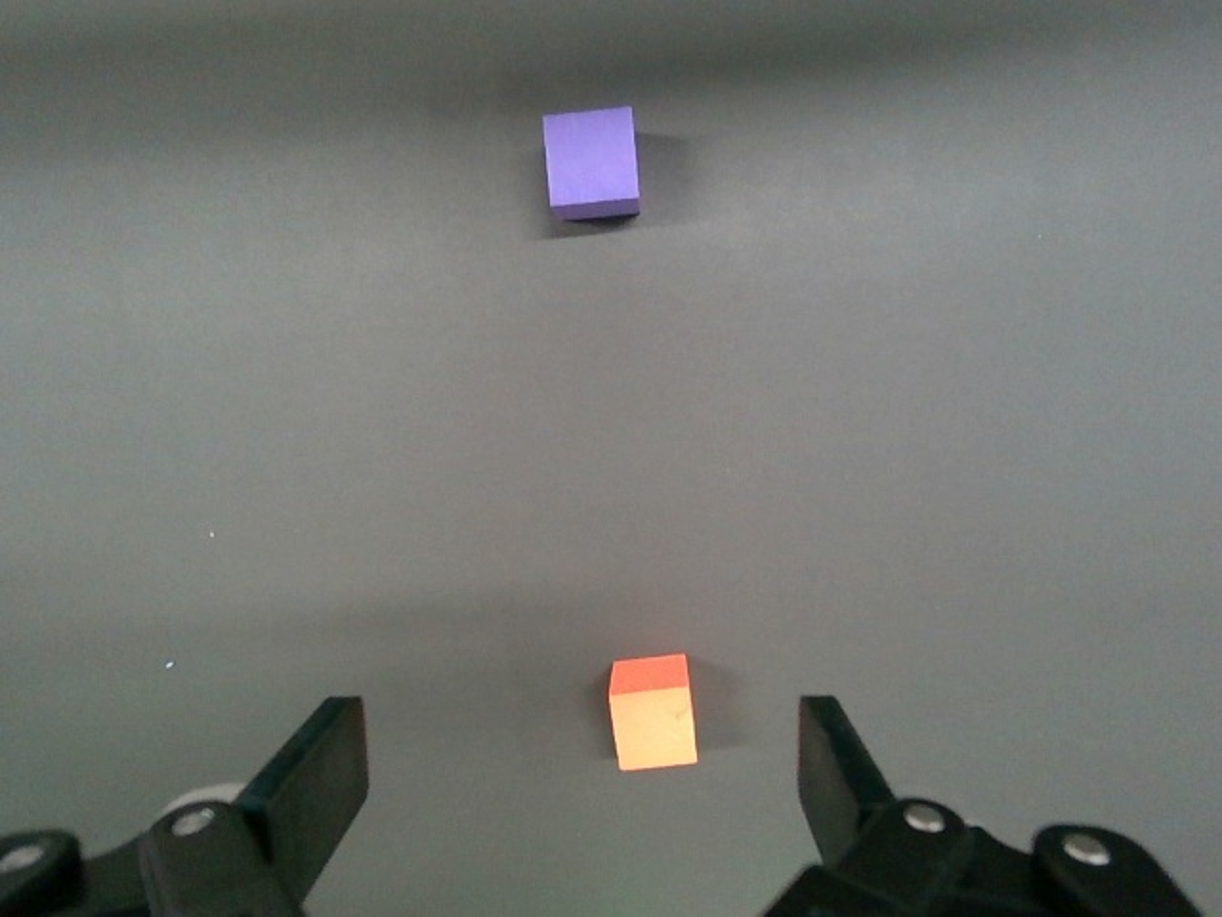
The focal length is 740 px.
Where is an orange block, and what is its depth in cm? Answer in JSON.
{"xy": [652, 688], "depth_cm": 56.1}
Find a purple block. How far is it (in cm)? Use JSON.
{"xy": [587, 144], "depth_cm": 49.9}
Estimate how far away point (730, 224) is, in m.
0.555
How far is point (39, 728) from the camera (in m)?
0.654
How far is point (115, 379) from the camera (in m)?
0.601
